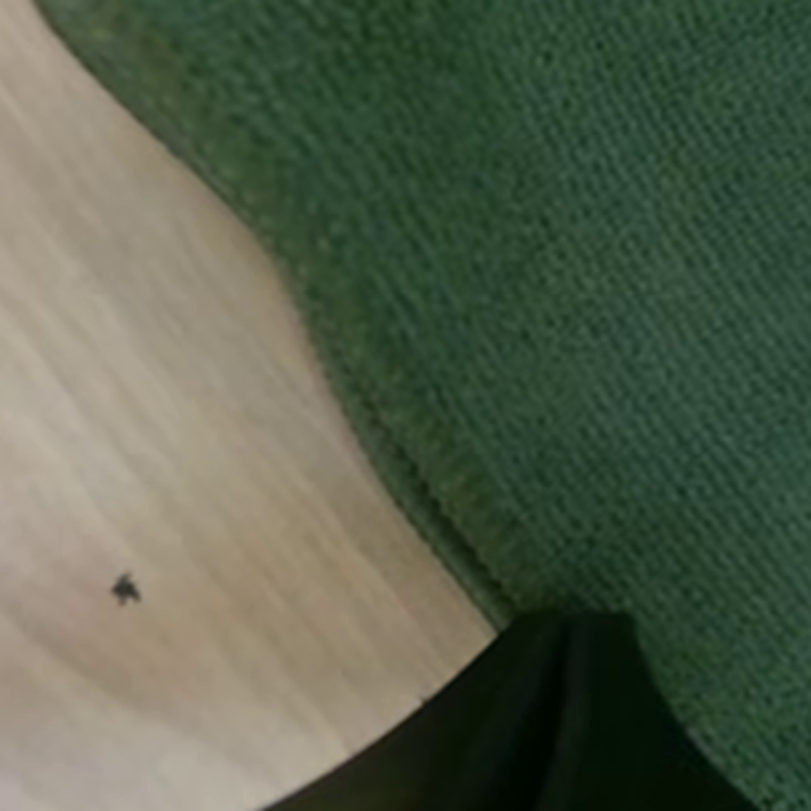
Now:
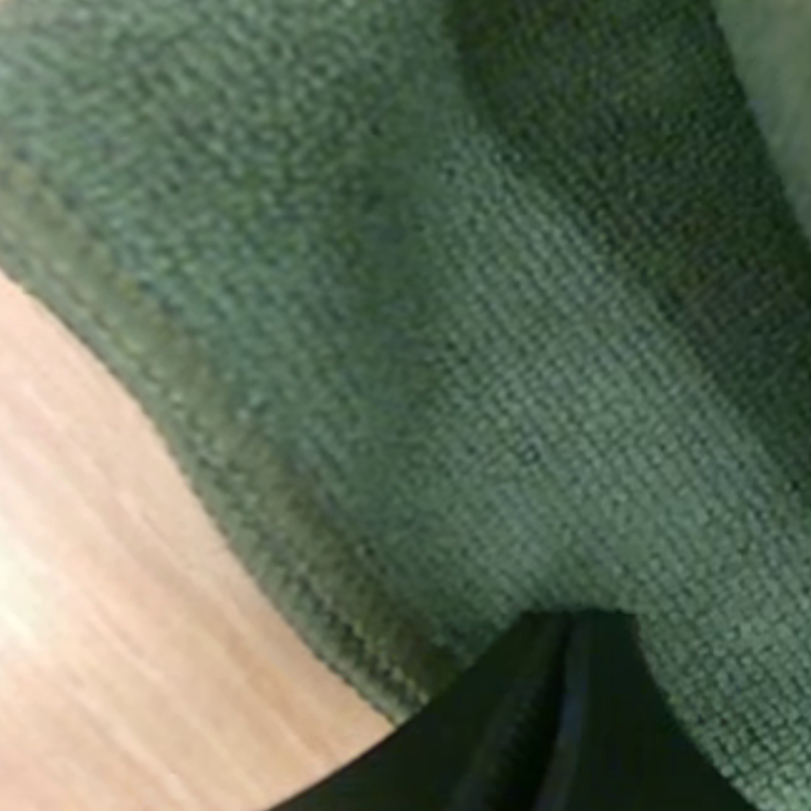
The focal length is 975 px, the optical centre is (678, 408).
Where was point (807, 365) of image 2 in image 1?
out of view
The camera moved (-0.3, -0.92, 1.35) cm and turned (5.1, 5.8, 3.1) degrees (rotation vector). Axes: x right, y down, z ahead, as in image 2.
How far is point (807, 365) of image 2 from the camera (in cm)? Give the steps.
Match in image 1: out of view, so can't triangulate
Depth by eye: about 12.3 cm
